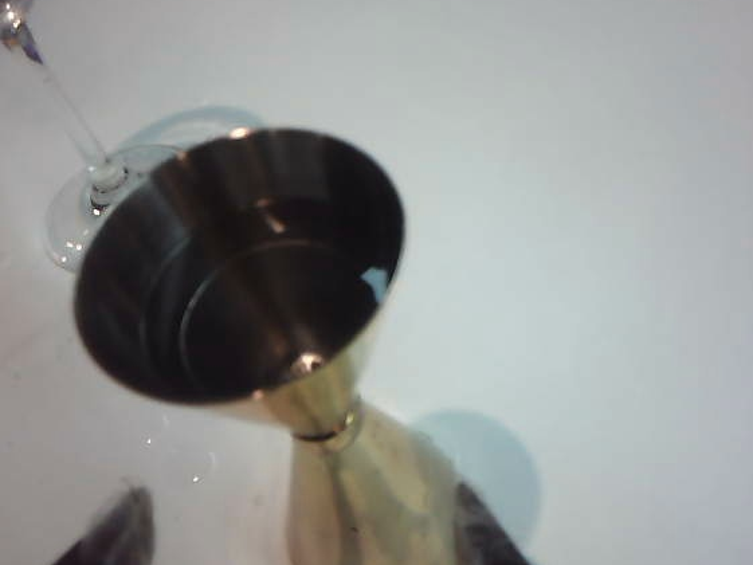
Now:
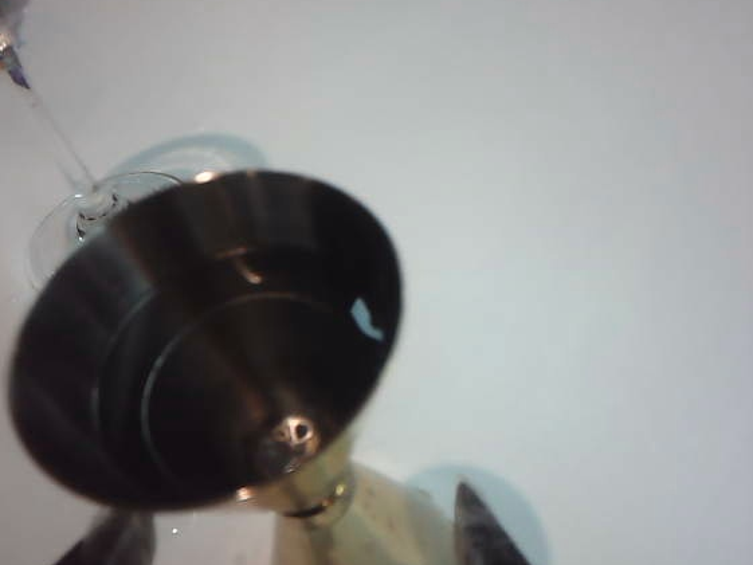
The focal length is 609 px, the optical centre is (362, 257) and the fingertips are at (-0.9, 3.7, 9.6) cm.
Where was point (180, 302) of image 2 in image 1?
[212, 247]
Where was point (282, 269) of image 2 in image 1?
[301, 219]
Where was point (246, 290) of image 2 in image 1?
[269, 237]
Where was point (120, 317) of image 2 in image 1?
[162, 258]
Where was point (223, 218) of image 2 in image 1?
[250, 171]
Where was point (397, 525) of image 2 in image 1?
[401, 454]
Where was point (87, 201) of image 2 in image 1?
[101, 174]
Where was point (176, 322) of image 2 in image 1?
[208, 266]
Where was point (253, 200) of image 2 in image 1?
[274, 156]
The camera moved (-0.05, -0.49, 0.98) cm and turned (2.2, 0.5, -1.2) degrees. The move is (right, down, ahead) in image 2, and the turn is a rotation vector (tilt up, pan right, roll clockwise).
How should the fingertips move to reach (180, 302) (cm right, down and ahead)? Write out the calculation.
Same point in image 1: (212, 247)
Lens distortion: small
Corrected for the turn = (212, 247) rotated by (-2.2, -0.5, 1.2) degrees = (206, 267)
Shift in y = 267 - 302 = -35 px
Pixels from centre = 267 - 257 = 10 px
Depth = (focal length × move down - pixels from centre × move ahead) / shift = (609 × (-0.49) - 10 × 0.98) / (-35) = (-298.41 - 9.8) / (-35) = -308.21 / (-35) = 8.8 cm
Right of the camera = (x - centre x) × depth / focal length = (180 - 362) × 8.8 / 609 = -2.6 cm
Down from the camera = (y - centre y) × depth / focal length = (302 - 257) × 8.8 / 609 = 0.7 cm
Offset = (right, down, depth) - fingertips = (-2.6, 0.7, 8.8) - (-0.9, 3.7, 9.6) = (-1.7, -3.0, -0.8) cm
Would closing now pinch that exact spot? no
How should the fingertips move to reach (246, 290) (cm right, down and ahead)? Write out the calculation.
Same point in image 1: (269, 237)
Lens distortion: small
Corrected for the turn = (269, 237) rotated by (-2.2, -0.5, 1.2) degrees = (264, 258)
Shift in y = 258 - 290 = -32 px
Pixels from centre = 258 - 257 = 1 px
Depth = (focal length × move down - pixels from centre × move ahead) / shift = (609 × (-0.49) - 1 × 0.98) / (-32) = (-298.41 - 0.98) / (-32) = -299.39 / (-32) = 9.4 cm
Right of the camera = (x - centre x) × depth / focal length = (246 - 362) × 9.4 / 609 = -1.8 cm
Down from the camera = (y - centre y) × depth / focal length = (290 - 257) × 9.4 / 609 = 0.5 cm
Offset = (right, down, depth) - fingertips = (-1.8, 0.5, 9.4) - (-0.9, 3.7, 9.6) = (-0.9, -3.2, -0.2) cm
Would closing now pinch that exact spot? no
